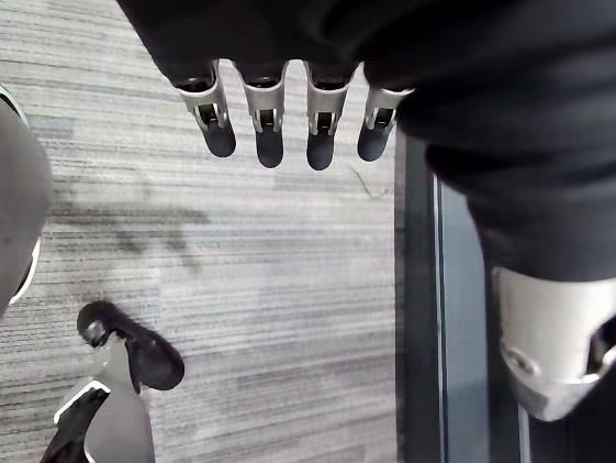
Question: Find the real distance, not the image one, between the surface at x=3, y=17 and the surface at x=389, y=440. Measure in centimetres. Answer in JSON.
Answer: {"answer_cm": 95.9}

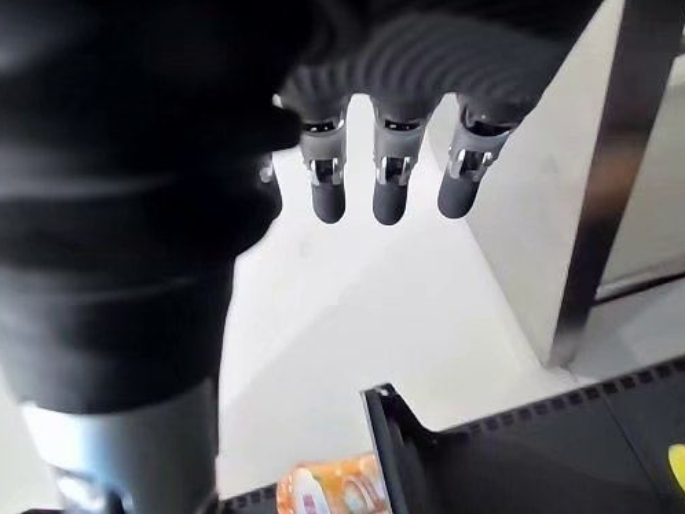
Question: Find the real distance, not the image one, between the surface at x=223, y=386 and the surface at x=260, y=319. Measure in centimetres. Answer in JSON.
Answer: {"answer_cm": 12.6}

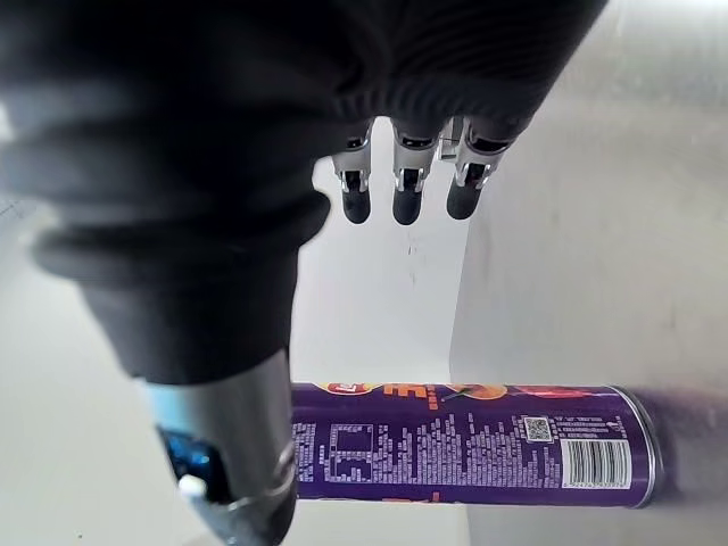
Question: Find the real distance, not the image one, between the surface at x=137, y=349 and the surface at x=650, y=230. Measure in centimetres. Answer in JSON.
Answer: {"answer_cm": 23.8}

